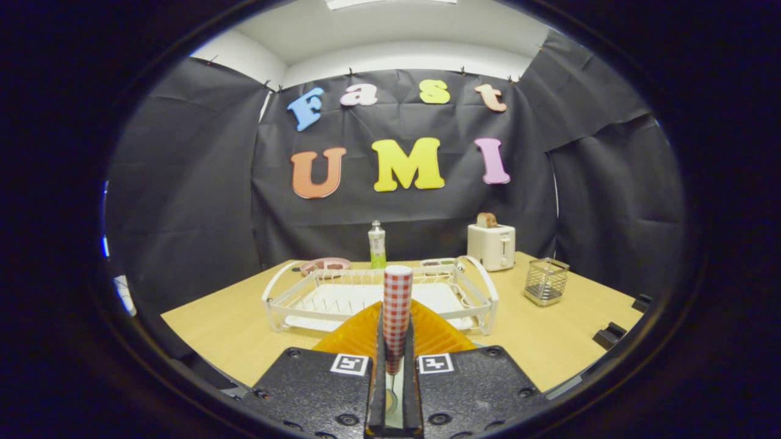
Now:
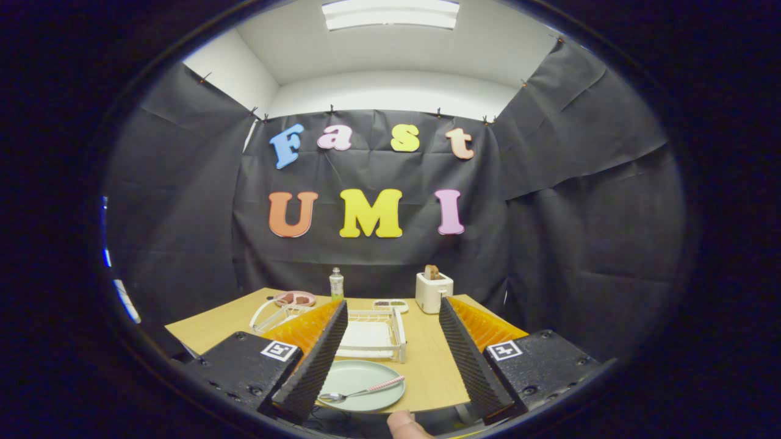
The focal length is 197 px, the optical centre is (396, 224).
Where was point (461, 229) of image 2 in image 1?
[507, 178]
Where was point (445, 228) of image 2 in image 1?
[490, 177]
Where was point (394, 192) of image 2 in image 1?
[431, 141]
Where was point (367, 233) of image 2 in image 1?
[405, 185]
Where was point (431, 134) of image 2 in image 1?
[459, 89]
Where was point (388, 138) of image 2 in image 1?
[416, 92]
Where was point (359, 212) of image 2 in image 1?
[395, 163]
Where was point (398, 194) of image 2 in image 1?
[435, 142]
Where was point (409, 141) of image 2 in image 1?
[439, 94]
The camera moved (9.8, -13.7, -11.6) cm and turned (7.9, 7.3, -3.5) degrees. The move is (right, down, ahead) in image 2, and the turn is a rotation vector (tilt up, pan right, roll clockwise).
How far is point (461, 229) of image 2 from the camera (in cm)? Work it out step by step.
Same point in image 1: (507, 178)
Lens distortion: too large to triangulate
Depth: about 112.4 cm
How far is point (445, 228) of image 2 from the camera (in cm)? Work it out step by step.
Same point in image 1: (490, 177)
Lens distortion: too large to triangulate
Depth: about 111.6 cm
